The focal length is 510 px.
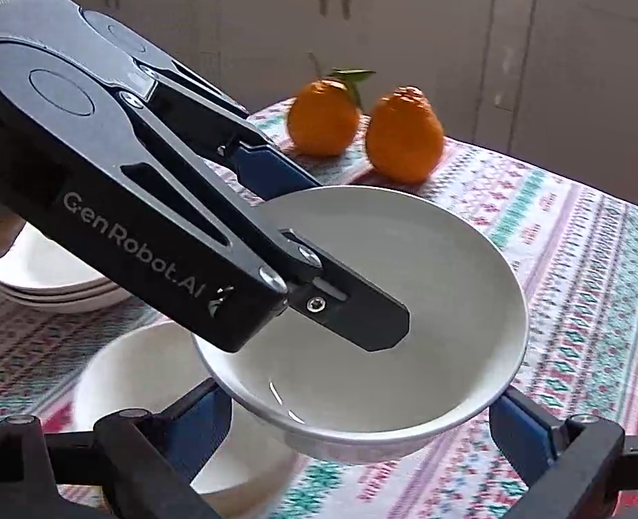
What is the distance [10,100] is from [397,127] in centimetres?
42.9

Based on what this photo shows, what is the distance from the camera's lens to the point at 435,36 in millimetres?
1054

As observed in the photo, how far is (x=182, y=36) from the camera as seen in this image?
1.41m

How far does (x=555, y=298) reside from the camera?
37.9cm

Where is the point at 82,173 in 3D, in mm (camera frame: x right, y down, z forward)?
(-43, -16, 87)

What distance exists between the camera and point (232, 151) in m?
0.20

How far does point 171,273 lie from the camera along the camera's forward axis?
99 mm

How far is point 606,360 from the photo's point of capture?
32.7cm

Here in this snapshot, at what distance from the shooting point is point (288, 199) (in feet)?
0.65

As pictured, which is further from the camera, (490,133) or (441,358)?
(490,133)

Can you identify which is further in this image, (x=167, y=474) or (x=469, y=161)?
(x=469, y=161)

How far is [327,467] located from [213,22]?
53.39 inches

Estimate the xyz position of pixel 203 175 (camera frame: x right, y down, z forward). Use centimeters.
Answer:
(-2.7, -1.9, 11.9)

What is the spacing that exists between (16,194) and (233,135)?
0.12 metres

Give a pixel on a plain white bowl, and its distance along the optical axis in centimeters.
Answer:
(455, 312), 17.7 centimeters

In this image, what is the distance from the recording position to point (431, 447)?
27.8cm

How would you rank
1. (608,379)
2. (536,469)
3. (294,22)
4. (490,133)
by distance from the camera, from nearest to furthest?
(536,469)
(608,379)
(490,133)
(294,22)

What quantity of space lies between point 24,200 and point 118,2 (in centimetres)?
172.5
